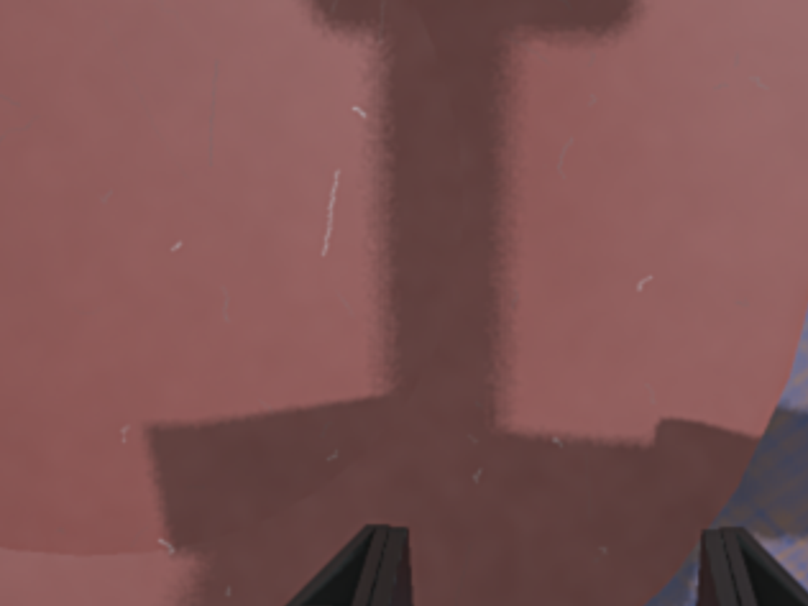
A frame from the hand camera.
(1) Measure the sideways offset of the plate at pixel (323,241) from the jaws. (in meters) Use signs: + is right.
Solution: -0.035
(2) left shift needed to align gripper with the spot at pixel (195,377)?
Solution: yes
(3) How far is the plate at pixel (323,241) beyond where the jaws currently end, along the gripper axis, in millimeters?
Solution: 41
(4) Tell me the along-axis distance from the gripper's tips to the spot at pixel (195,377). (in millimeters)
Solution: 41
